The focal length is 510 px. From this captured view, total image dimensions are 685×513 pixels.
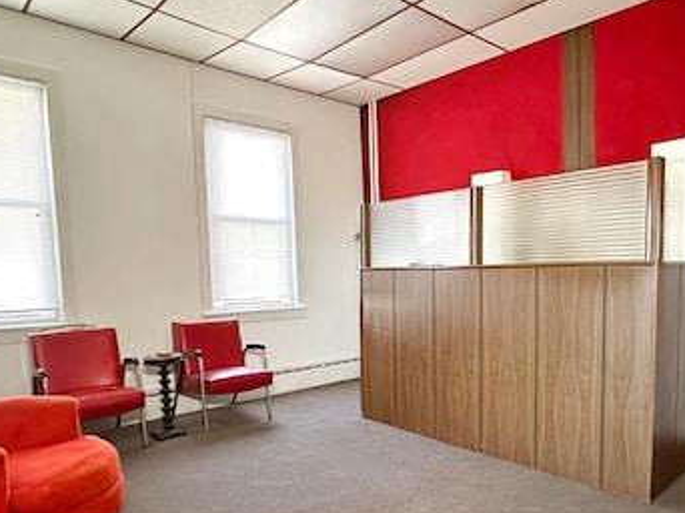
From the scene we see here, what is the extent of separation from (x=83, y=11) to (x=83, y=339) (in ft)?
8.44

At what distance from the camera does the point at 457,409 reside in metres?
3.81

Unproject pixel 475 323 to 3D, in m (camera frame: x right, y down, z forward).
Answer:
(1.02, 0.51, 3.68)

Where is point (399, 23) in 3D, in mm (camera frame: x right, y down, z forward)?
(539, -1943, 4551)

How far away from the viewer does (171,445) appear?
4245mm

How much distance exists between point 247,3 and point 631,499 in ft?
14.5

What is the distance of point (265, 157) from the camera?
234 inches

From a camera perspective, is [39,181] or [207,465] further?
[39,181]

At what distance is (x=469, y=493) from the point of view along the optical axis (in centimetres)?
293

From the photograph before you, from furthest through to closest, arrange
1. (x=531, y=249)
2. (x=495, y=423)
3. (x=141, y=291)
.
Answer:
(x=141, y=291) → (x=531, y=249) → (x=495, y=423)

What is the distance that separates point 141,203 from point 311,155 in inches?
78.5

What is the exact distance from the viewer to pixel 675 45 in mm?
3763

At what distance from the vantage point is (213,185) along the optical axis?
5553 mm

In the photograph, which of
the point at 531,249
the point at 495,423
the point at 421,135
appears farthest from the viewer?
the point at 421,135

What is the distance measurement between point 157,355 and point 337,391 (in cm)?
206

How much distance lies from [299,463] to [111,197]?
9.53 ft

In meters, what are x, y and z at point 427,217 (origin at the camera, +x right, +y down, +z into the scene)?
(0.85, -0.35, 4.85)

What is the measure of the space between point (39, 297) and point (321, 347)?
9.21ft

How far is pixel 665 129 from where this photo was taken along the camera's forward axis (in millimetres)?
3811

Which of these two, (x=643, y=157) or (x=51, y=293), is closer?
(x=643, y=157)

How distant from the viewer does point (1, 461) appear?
229 centimetres

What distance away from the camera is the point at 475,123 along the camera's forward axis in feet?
17.7

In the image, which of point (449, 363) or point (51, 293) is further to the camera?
point (51, 293)
